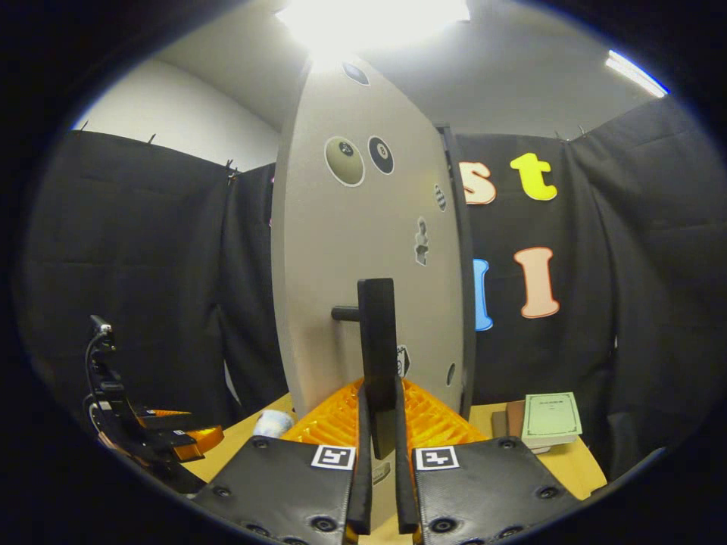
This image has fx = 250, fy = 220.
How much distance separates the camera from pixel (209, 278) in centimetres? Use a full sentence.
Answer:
Pixel (209, 278) lies at roughly 108.0 cm from the camera.
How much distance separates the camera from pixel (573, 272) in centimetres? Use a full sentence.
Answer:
From where the picture was taken, pixel (573, 272) is about 65.5 cm away.
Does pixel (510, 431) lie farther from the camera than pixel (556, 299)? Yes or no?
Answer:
No.
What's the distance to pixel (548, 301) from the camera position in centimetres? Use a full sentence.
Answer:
The distance from the camera to pixel (548, 301) is 68.0 cm.
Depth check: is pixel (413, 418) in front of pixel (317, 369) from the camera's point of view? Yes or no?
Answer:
Yes.
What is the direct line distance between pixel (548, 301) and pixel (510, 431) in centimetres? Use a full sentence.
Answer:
The straight-line distance between pixel (548, 301) and pixel (510, 431) is 53.3 cm.
